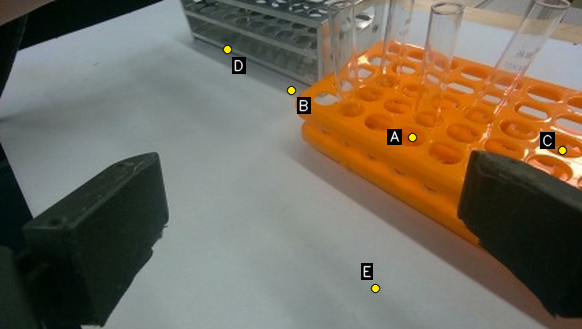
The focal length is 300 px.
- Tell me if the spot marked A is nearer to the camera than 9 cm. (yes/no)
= no
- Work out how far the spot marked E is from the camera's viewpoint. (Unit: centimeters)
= 17.0
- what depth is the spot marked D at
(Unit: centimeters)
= 39.1
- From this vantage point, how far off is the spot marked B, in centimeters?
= 31.5
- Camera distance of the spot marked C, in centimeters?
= 16.6
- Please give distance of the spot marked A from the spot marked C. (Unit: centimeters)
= 7.9
